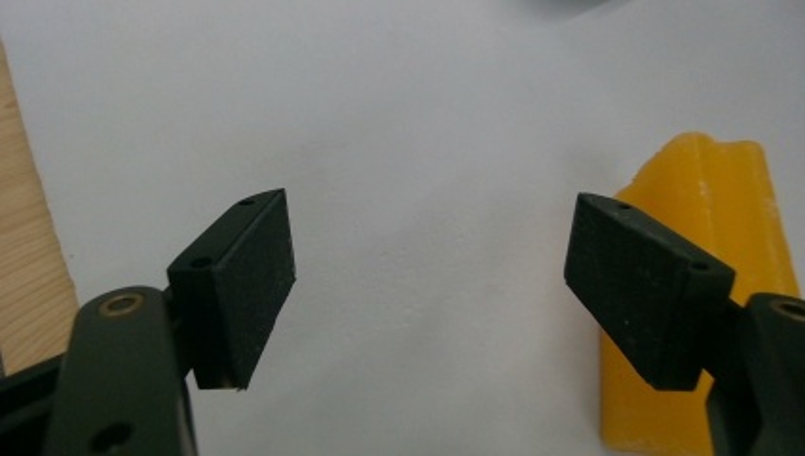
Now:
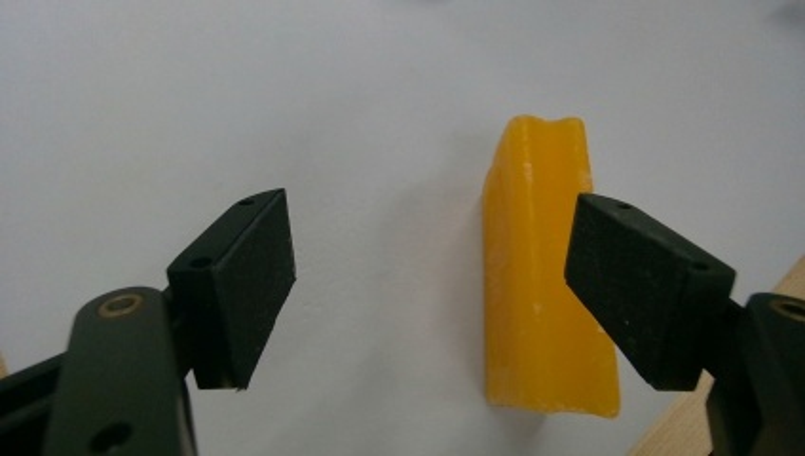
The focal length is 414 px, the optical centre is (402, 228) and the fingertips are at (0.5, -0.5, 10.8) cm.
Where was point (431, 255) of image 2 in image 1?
[543, 274]
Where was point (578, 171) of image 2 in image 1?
[760, 198]
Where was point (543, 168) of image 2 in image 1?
[719, 189]
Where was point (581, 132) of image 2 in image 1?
[761, 158]
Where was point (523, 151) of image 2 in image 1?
[695, 168]
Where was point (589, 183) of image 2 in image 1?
[775, 212]
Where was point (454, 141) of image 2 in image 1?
[571, 161]
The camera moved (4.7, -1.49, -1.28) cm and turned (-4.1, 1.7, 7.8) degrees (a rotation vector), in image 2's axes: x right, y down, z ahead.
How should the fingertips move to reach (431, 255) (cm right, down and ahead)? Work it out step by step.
Match in image 1: (543, 274)
Lens distortion: small
Without the rotation = (543, 274) rotated by (4.1, -1.7, -7.8) degrees = (532, 226)
Disparity in x = 532 - 431 = 101 px
Pixels from centre = 532 - 402 = 130 px
Depth = (focal length · move right - pixels from centre · move ahead) / disparity = (414 · 4.7 - 130 · (-1.28)) / 101 = (1945.8 - (-166.4)) / 101 = 2112.2 / 101 = 20.9 cm
Right of the camera = (x - centre x) · depth / focal length = (431 - 402) · 20.9 / 414 = 1.5 cm
Down from the camera = (y - centre y) · depth / focal length = (255 - 228) · 20.9 / 414 = 1.4 cm
Offset = (right, down, depth) - fingertips = (1.5, 1.4, 20.9) - (0.5, -0.5, 10.8) = (1.0, 1.9, 10.1) cm
Between the fingers? no
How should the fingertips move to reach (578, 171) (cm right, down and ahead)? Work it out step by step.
Match in image 1: (760, 198)
Lens distortion: small
Without the rotation = (760, 198) rotated by (4.1, -1.7, -7.8) degrees = (734, 122)
Disparity in x = 734 - 578 = 156 px
Pixels from centre = 734 - 402 = 332 px
Depth = (focal length · move right - pixels from centre · move ahead) / disparity = (414 · 4.7 - 332 · (-1.28)) / 156 = (1945.8 - (-424.96)) / 156 = 2370.76 / 156 = 15.2 cm
Right of the camera = (x - centre x) · depth / focal length = (578 - 402) · 15.2 / 414 = 6.5 cm
Down from the camera = (y - centre y) · depth / focal length = (171 - 228) · 15.2 / 414 = -2.1 cm
Offset = (right, down, depth) - fingertips = (6.5, -2.1, 15.2) - (0.5, -0.5, 10.8) = (6.0, -1.6, 4.4) cm
Between the fingers? no
